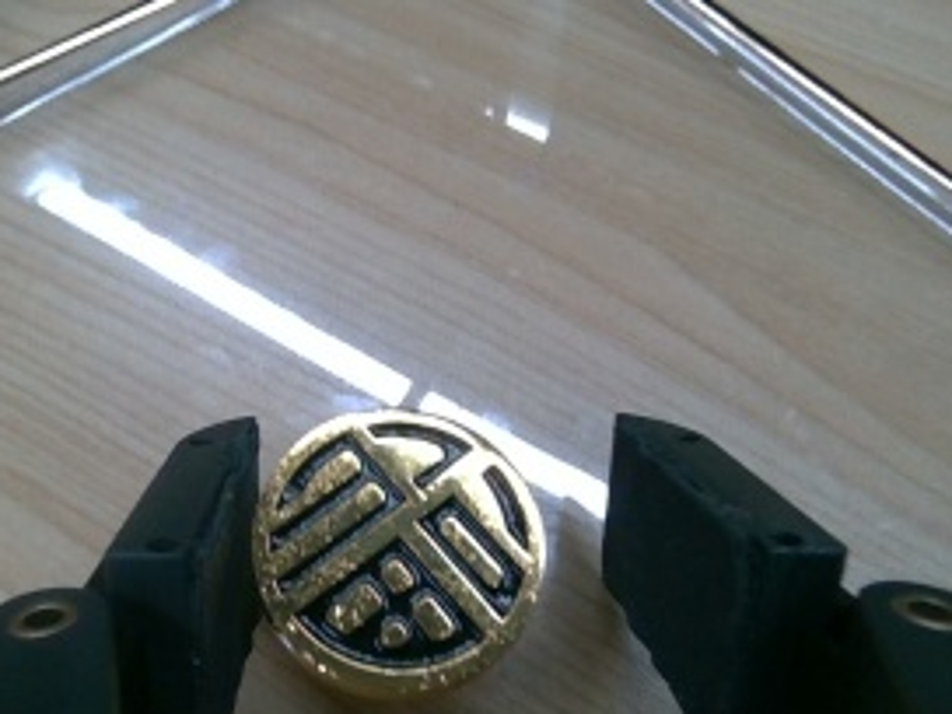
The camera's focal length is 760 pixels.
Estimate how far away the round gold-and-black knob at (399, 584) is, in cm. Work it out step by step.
Actual span ≈ 3.2 cm
Edge pixels: (399, 414), (399, 694)
Span in the image = 694 - 414 = 280 px
Depth = focal length · actual span / span in the image = 760 · 3.2 / 280 = 8.7 cm
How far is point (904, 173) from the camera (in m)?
0.14
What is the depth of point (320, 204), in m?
0.14
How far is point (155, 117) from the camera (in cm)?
15.1
